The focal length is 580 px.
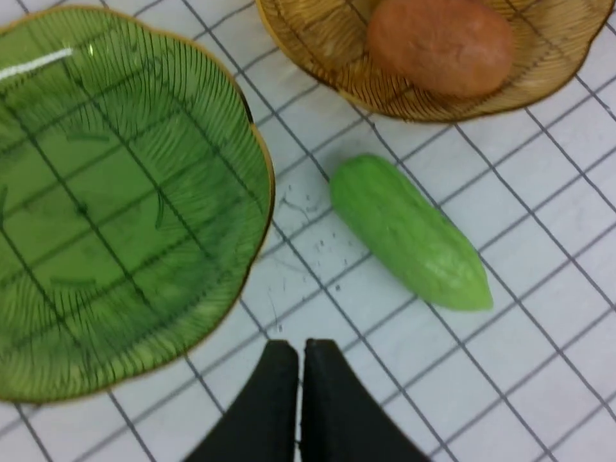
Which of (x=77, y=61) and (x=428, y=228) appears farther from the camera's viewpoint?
(x=77, y=61)

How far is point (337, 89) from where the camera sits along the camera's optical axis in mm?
381

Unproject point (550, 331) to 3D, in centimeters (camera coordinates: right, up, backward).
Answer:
(15.5, -6.5, -37.7)

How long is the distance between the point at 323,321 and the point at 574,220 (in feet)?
0.608

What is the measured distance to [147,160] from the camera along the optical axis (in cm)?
38.6

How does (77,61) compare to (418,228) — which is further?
(77,61)

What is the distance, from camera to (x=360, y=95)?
0.382m

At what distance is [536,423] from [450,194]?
6.08 inches

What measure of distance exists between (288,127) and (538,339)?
21.6cm

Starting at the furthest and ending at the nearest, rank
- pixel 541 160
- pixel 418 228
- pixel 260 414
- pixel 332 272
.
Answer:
1. pixel 541 160
2. pixel 332 272
3. pixel 418 228
4. pixel 260 414

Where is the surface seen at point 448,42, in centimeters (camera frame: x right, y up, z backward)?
(8.8, 11.8, -36.7)

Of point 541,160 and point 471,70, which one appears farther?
point 541,160

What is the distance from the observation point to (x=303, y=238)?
38.1 centimetres

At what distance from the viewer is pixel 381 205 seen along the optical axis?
0.350m

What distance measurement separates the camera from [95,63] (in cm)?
38.6

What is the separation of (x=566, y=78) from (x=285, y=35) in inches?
7.29

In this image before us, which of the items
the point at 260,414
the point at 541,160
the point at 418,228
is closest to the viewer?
the point at 260,414

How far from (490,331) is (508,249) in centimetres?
5.7

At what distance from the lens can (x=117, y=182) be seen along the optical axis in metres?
0.381

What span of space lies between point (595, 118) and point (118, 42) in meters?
0.334

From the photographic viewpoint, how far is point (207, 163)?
386 millimetres

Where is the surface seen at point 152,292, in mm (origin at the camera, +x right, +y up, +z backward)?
(-98, -39, -361)

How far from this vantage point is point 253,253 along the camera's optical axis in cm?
33.9
